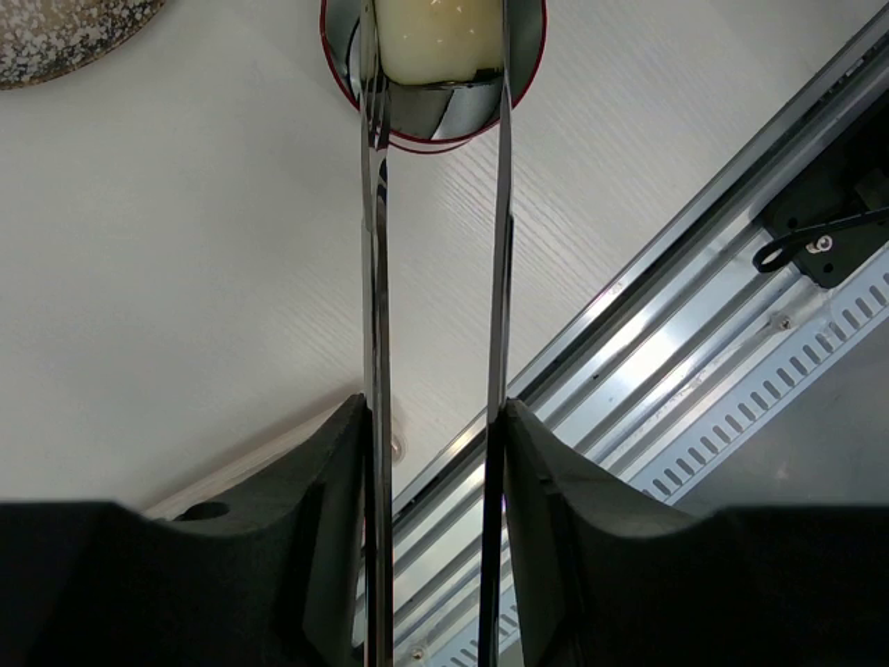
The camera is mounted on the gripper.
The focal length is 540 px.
> For alignment with the speckled plate @ (x=50, y=38), would you move the gripper left or right?
left
> Tell me whether the jaws would still fall short of the speckled plate @ (x=50, y=38) once pushed 480 millimeters along their axis.
nope
